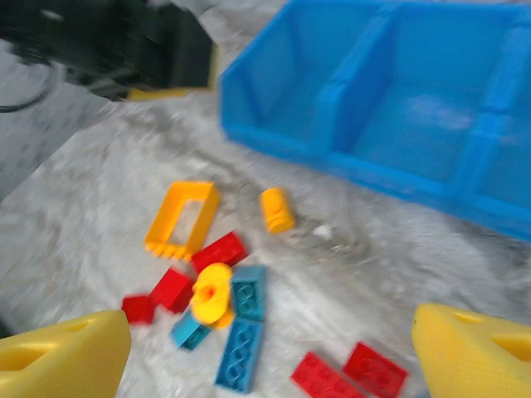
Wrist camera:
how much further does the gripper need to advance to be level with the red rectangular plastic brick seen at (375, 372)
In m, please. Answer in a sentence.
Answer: To be level with the red rectangular plastic brick seen at (375, 372), the gripper must still advance 0.119 m.
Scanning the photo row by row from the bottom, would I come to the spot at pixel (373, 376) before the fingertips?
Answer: Yes.
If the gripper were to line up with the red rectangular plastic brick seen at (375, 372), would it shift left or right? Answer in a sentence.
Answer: To grasp the red rectangular plastic brick seen at (375, 372), the jaws have to slide right.
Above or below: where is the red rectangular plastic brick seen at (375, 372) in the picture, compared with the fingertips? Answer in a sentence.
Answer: The red rectangular plastic brick seen at (375, 372) appears below the fingertips in the picture.
